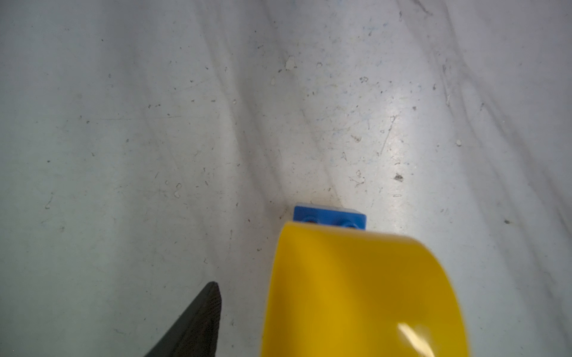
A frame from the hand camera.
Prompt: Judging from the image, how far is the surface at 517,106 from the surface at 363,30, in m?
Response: 0.102 m.

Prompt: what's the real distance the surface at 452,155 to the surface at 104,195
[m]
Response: 0.209 m.

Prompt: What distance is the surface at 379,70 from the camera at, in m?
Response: 0.122 m.

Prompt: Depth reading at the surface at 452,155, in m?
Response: 0.120 m.

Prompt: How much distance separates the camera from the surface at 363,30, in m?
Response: 0.123 m.

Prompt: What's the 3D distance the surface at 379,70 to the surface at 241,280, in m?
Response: 0.144 m.

